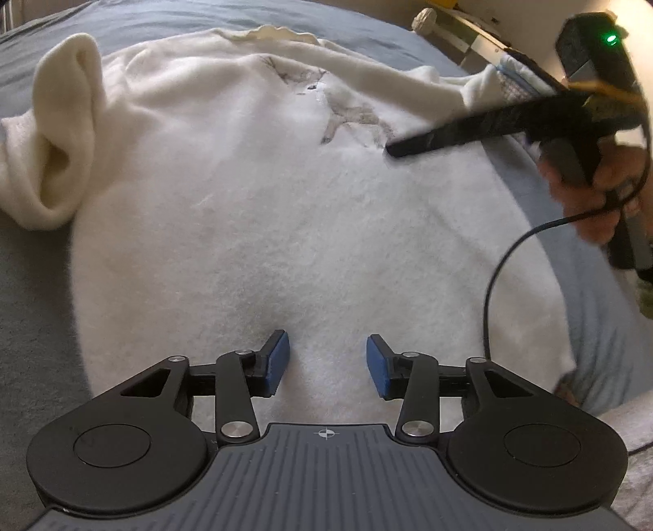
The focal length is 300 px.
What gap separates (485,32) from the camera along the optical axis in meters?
1.008

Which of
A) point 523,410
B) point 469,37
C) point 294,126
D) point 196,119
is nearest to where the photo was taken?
point 523,410

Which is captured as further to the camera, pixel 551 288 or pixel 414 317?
pixel 551 288

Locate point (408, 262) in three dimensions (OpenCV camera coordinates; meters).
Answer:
(0.059, -0.008, 0.221)

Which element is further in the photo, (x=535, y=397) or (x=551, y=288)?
(x=551, y=288)

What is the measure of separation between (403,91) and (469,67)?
1.313 m

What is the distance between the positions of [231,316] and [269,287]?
0.094ft

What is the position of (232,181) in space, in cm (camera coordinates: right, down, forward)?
(-6.5, -6.4, 20.1)

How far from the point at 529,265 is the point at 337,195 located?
22.5 cm

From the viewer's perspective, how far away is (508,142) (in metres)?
0.482

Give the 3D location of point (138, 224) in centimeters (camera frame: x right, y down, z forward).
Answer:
(-11.4, -3.0, 16.0)

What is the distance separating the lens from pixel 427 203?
26.8 cm

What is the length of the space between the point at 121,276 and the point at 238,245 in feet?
0.239

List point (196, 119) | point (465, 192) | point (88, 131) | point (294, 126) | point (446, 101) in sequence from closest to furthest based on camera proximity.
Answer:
point (88, 131)
point (196, 119)
point (294, 126)
point (465, 192)
point (446, 101)

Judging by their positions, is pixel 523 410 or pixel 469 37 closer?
pixel 523 410

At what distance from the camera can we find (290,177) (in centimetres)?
22.2

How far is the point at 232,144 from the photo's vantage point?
218mm

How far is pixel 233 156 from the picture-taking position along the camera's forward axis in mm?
213

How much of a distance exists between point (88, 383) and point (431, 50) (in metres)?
1.114

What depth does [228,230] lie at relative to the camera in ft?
0.597

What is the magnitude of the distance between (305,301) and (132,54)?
0.357m

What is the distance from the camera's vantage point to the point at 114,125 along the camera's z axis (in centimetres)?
17.9

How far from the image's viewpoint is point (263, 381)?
93 millimetres
